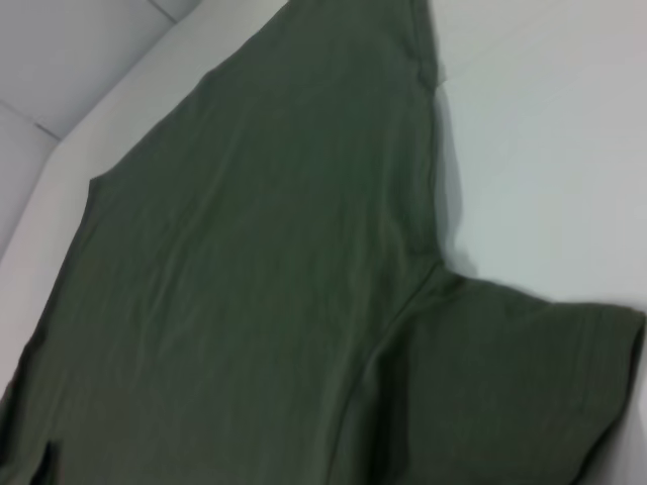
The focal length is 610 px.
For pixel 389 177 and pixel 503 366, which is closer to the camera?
pixel 503 366

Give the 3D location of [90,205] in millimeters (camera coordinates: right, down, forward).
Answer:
(-301, -50, 780)

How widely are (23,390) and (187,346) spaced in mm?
284

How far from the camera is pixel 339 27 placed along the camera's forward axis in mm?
515

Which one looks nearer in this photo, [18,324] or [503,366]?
[503,366]

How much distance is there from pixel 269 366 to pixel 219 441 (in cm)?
4.7

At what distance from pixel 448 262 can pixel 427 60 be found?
0.165 m

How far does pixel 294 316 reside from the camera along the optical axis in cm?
34.3

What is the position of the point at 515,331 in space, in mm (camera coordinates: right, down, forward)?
(73, 34, 240)

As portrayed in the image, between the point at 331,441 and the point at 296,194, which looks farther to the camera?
the point at 296,194

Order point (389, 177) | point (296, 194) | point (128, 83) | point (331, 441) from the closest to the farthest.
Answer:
point (331, 441)
point (389, 177)
point (296, 194)
point (128, 83)

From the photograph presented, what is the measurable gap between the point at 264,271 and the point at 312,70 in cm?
20.0

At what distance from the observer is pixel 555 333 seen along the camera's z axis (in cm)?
22.9

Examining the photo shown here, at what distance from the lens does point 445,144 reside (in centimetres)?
33.6

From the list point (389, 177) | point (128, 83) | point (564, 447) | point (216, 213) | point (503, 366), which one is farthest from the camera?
point (128, 83)

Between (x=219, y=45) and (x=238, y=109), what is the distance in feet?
0.651

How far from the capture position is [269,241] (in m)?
0.410

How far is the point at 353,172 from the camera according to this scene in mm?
381

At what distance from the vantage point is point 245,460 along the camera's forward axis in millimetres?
309

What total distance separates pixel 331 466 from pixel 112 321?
32.8 centimetres

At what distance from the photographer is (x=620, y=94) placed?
0.889 feet

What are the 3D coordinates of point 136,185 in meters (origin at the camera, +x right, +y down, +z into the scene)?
(-0.216, -0.067, 0.691)

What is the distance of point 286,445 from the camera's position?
293 mm
